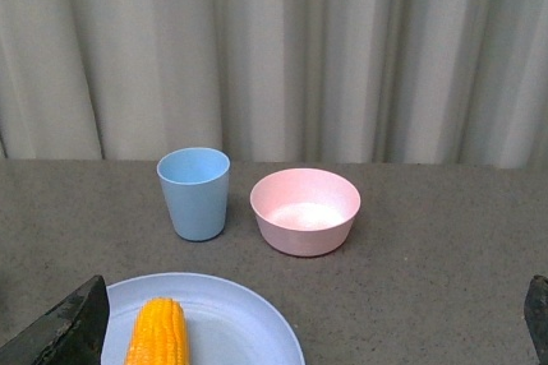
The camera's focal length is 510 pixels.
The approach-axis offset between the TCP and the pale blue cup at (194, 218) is 0.369 meters.
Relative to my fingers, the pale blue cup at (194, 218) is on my left.
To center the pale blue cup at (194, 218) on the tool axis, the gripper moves 0.084 meters left and 0.242 meters down.
